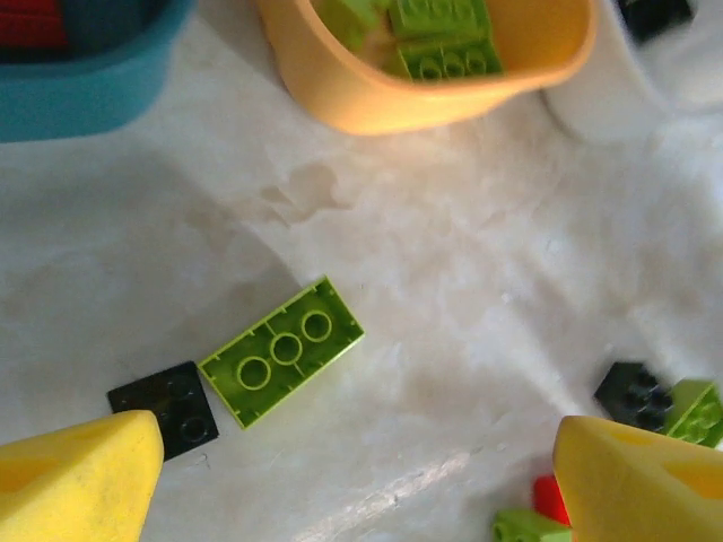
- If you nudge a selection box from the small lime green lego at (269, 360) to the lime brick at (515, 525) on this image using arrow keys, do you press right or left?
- right
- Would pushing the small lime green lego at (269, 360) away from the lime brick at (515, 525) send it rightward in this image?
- no
